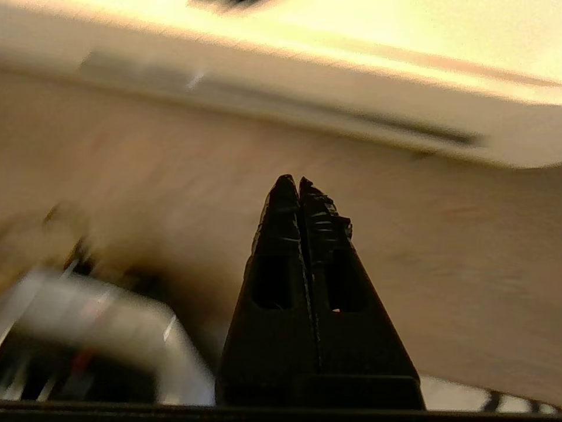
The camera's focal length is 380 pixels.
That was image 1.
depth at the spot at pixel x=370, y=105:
50cm
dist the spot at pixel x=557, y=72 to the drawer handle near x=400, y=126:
20cm
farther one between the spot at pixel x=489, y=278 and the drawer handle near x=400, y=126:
The spot at pixel x=489, y=278
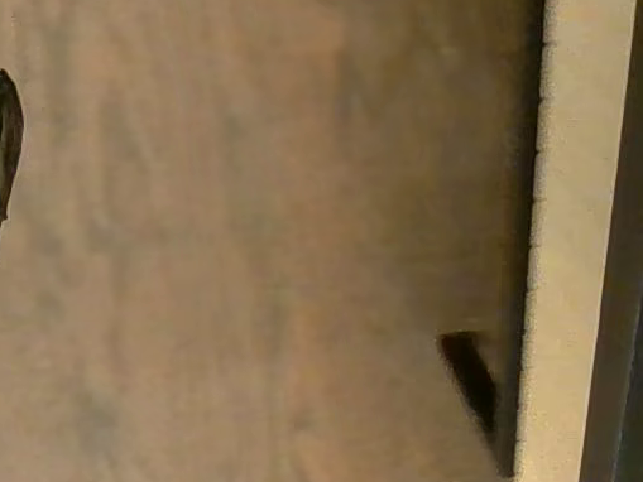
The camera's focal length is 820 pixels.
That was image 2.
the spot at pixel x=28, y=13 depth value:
35cm
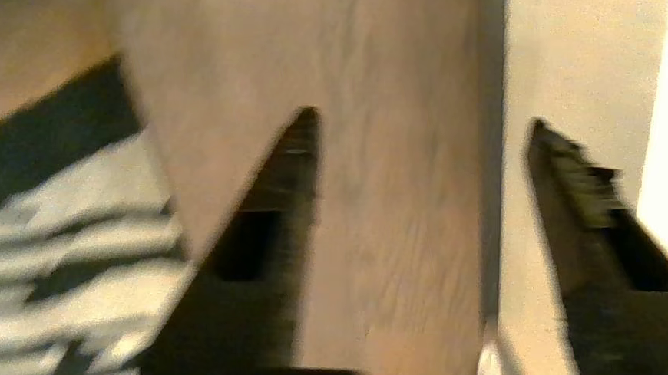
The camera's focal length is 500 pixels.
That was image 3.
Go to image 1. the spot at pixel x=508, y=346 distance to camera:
78cm
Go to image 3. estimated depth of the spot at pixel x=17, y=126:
57cm
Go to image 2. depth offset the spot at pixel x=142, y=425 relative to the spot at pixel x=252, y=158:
8cm
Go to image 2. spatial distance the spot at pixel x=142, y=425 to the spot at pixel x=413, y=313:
17cm
